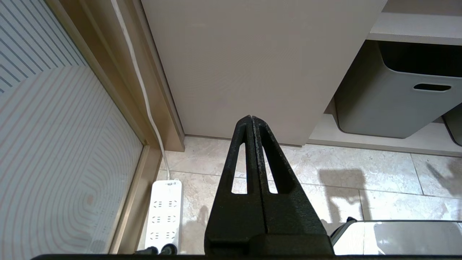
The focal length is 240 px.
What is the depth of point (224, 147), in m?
0.81
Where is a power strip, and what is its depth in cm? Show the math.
Position in the image: (166, 204)
Edges: (148, 214), (181, 217)
Size in the image = sqrt((181 - 148)**2 + (217 - 214)**2) = 33 px
True size ~ 9.6 cm
Distance = focal length * true size / size in the image = 240 * 9.6 / 33 = 69.8 cm
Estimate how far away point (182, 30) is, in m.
0.45
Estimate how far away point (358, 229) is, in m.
0.44
